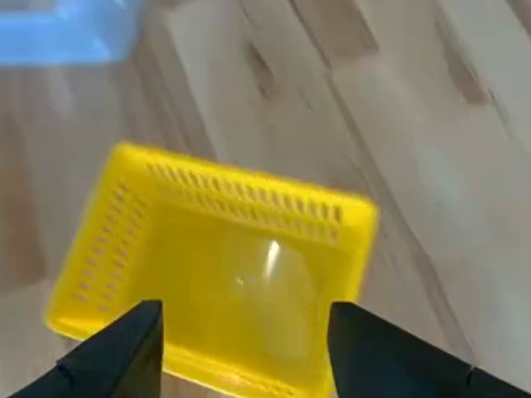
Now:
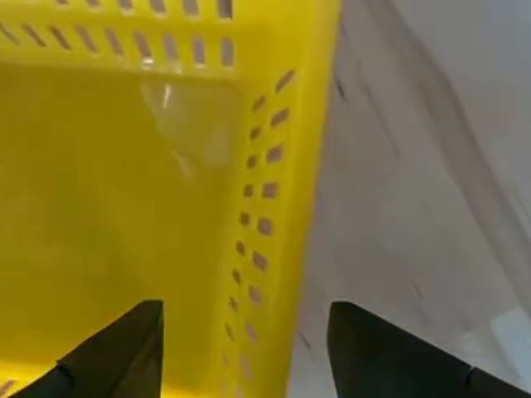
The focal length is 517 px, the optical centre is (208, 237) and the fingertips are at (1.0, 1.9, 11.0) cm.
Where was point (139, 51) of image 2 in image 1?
[295, 229]
